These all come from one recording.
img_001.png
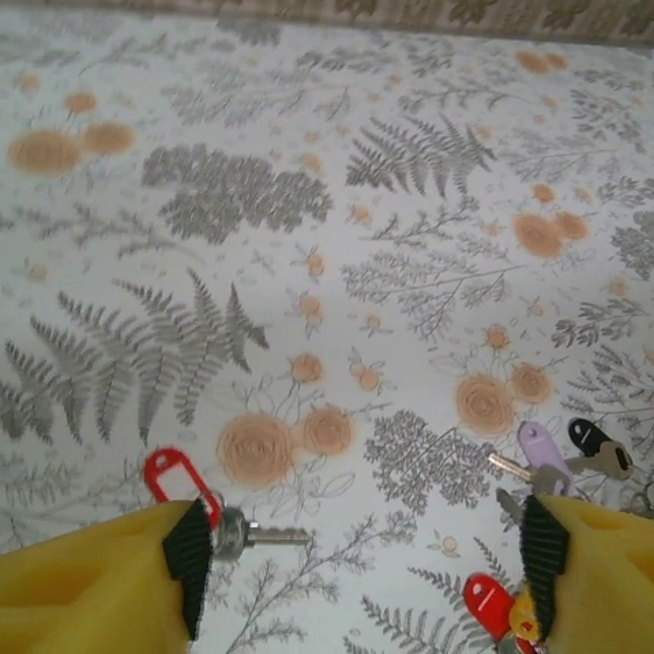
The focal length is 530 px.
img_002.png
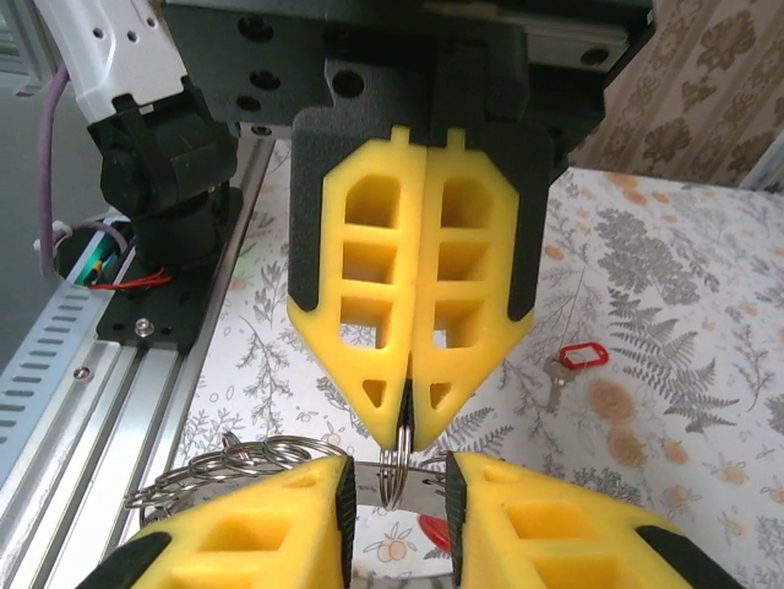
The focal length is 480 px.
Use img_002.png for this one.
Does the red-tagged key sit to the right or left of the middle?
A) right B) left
A
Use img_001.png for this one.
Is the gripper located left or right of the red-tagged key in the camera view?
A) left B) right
A
